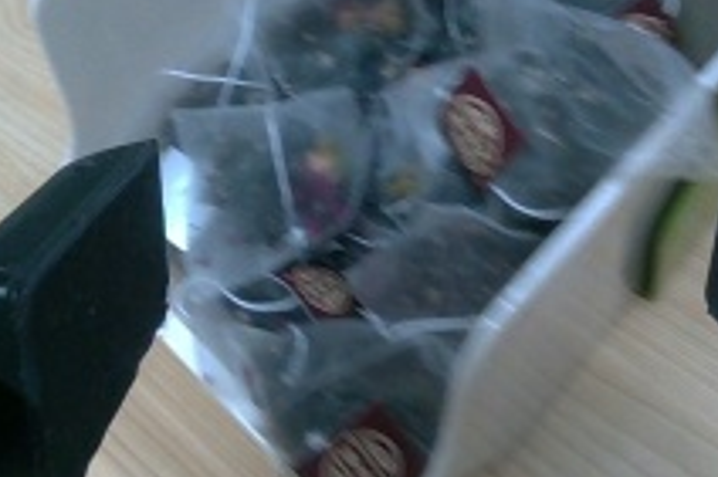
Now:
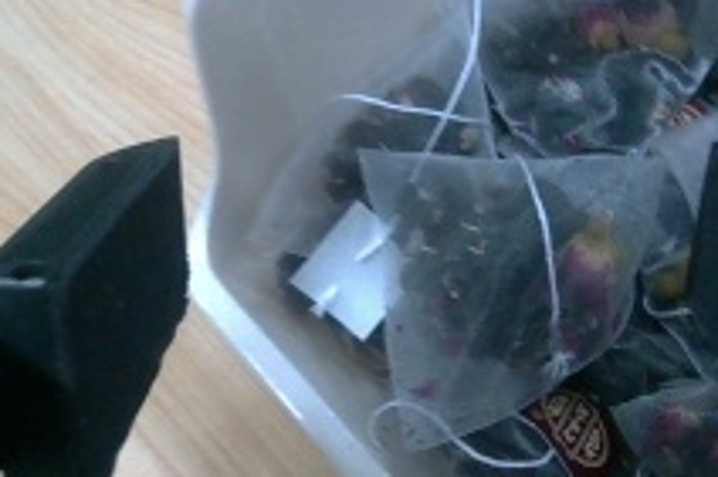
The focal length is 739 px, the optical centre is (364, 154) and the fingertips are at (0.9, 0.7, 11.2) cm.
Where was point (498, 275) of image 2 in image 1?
[258, 182]
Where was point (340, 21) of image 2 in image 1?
[159, 20]
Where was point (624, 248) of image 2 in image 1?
[345, 157]
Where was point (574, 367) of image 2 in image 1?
[310, 239]
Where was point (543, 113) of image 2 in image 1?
[307, 77]
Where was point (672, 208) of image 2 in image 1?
[391, 132]
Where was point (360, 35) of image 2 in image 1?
[178, 30]
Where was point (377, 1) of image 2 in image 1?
[188, 5]
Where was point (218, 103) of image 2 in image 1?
[65, 80]
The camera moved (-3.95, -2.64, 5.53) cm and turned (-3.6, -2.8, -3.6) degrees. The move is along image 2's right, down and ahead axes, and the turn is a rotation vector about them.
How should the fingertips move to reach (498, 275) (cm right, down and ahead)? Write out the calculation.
Same point in image 1: (258, 182)
Lens distortion: small
With the camera's turn undone = (258, 182) rotated by (3.6, 2.8, 3.6) degrees = (295, 130)
Disparity in x = 295 − 498 = -203 px
Pixels from centre = 295 − 364 = -69 px
Depth = (focal length × move right − pixels from centre × move ahead) ÷ disparity = (739 × (-3.95) − (-69) × 5.53) ÷ (-203) = (-2919.05 − (-381.57)) ÷ (-203) = -2537.48 ÷ (-203) = 12.5 cm
Right of the camera = (x − centre x) × depth ÷ focal length = (498 − 364) × 12.5 ÷ 739 = 2.3 cm
Down from the camera = (y − centre y) × depth ÷ focal length = (275 − 154) × 12.5 ÷ 739 = 2.0 cm
Offset = (right, down, depth) − fingertips = (2.3, 2.0, 12.5) − (0.9, 0.7, 11.2) = (1.4, 1.3, 1.3) cm
Between the fingers? maybe
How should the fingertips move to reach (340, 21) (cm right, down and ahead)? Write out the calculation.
Same point in image 1: (159, 20)
Lens distortion: small
With the camera's turn undone = (159, 20) rotated by (3.6, 2.8, 3.6) degrees = (205, -38)
Disparity in x = 205 − 340 = -135 px
Pixels from centre = 205 − 364 = -159 px
Depth = (focal length × move right − pixels from centre × move ahead) ÷ disparity = (739 × (-3.95) − (-159) × 5.53) ÷ (-135) = (-2919.05 − (-879.27)) ÷ (-135) = -2039.78 ÷ (-135) = 15.1 cm
Right of the camera = (x − centre x) × depth ÷ focal length = (340 − 364) × 15.1 ÷ 739 = -0.5 cm
Down from the camera = (y − centre y) × depth ÷ focal length = (21 − 154) × 15.1 ÷ 739 = -2.7 cm
Offset = (right, down, depth) − fingertips = (-0.5, -2.7, 15.1) − (0.9, 0.7, 11.2) = (-1.4, -3.4, 3.9) cm
Between the fingers? no
